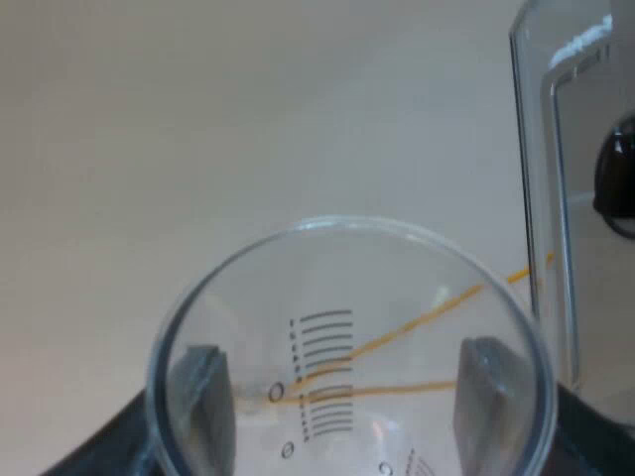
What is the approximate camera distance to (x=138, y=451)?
78 millimetres

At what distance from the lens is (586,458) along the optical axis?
0.07 m

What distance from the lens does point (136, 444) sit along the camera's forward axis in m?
0.08

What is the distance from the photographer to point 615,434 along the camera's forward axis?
0.259 feet

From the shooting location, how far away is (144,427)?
8.4 cm

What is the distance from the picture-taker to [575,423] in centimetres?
8.2

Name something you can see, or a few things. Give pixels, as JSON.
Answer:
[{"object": "clear measuring glass", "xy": [397, 288]}]

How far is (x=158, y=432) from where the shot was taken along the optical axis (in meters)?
0.08

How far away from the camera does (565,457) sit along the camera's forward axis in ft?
0.24
